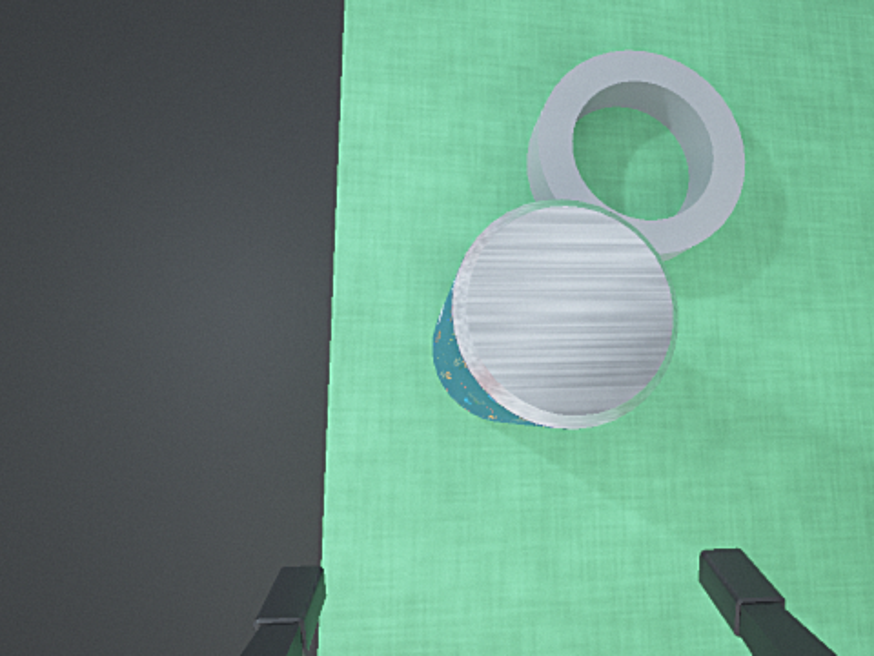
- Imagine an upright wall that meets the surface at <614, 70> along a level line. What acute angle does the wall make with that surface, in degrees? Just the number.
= 90
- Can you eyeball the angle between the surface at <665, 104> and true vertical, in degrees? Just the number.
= 0
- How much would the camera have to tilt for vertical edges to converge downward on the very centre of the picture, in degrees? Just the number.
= 10
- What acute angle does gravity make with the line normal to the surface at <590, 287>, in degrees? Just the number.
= 0
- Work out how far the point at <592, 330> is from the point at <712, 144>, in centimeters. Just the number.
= 17.4
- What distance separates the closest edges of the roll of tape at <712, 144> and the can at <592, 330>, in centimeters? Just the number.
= 3.0
